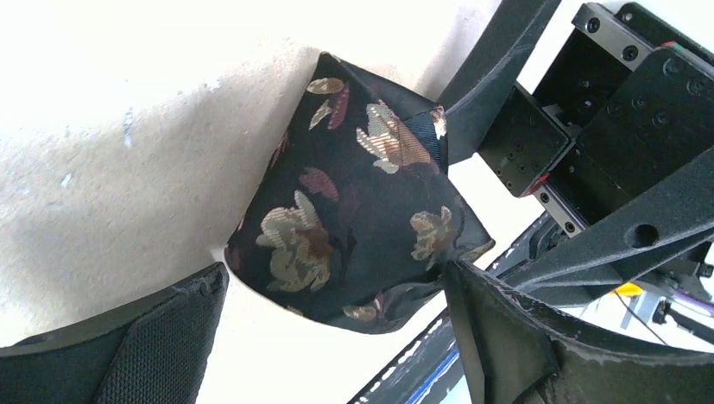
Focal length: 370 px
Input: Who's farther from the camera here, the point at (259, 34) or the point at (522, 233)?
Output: point at (522, 233)
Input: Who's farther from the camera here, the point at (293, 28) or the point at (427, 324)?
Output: point at (427, 324)
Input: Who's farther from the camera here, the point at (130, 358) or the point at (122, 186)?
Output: point at (122, 186)
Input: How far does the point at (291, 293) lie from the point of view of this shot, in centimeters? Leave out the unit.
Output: 13.3
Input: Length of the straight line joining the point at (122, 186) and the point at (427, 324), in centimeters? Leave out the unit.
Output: 25.4
